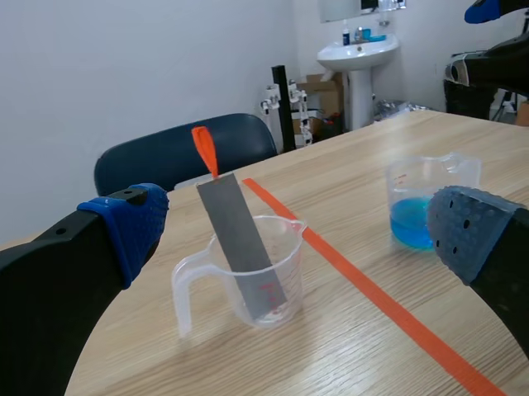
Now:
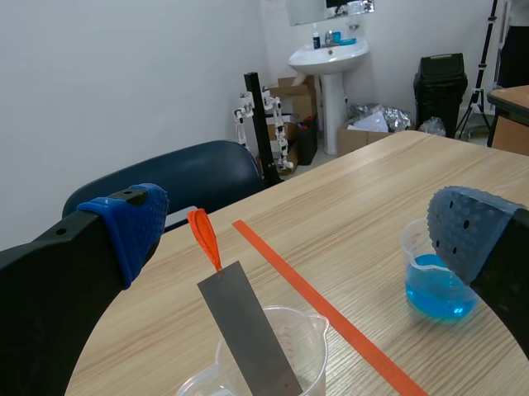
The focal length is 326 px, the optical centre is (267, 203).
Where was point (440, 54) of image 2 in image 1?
[471, 51]
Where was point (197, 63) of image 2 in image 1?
[226, 55]
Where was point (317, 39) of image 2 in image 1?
[347, 35]
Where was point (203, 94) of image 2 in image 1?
[231, 84]
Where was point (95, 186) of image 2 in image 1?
[125, 146]
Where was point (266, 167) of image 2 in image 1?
hidden
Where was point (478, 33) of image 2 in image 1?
[514, 28]
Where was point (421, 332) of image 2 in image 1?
[400, 258]
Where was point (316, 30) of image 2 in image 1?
[346, 26]
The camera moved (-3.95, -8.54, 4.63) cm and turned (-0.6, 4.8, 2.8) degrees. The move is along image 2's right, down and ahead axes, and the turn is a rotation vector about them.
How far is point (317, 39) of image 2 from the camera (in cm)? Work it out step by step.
In image 1: (347, 35)
Lens distortion: small
Without the rotation = (347, 35) rotated by (0.6, -4.8, -2.8) degrees = (311, 30)
Disparity in y = 30 - 39 = -9 px, too small to triangulate
Depth ≈ 237.2 cm
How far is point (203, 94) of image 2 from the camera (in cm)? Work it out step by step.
In image 1: (231, 84)
Lens distortion: small
Without the rotation = (231, 84) rotated by (0.6, -4.8, -2.8) degrees = (197, 81)
Disparity in y = 81 - 94 = -13 px
Pixels from centre = 81 - 203 = -122 px
Depth = (focal length · move down - pixels from centre · move ahead) / disparity = (326 · (-8.54) - (-122) · 4.63) / (-13) = (-2784.04 - (-564.86)) / (-13) = -2219.18 / (-13) = 170.7 cm
